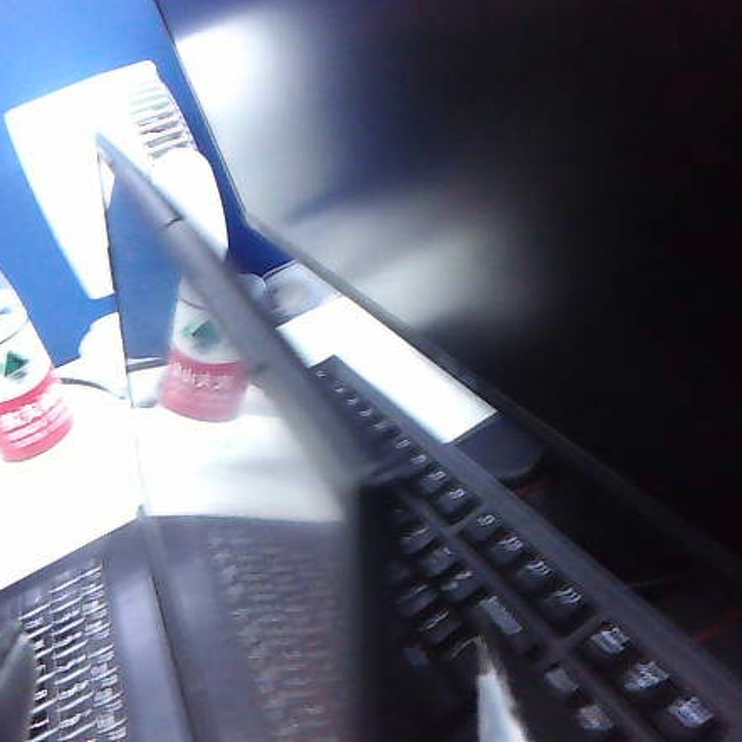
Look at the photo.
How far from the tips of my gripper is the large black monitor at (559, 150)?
121 millimetres.
